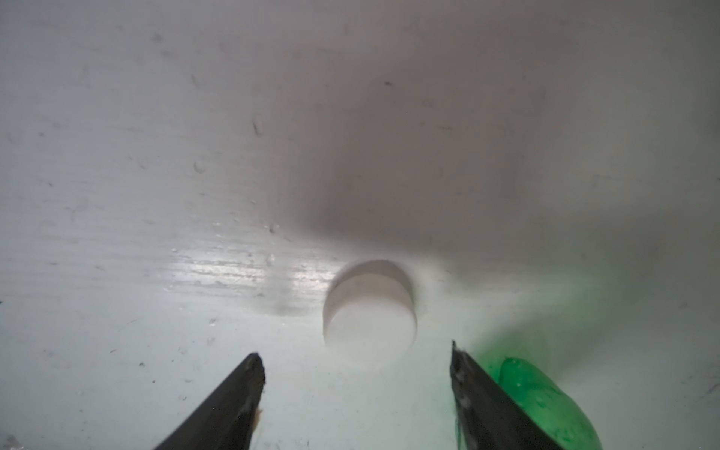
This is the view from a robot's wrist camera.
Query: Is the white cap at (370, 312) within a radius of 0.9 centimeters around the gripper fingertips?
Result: no
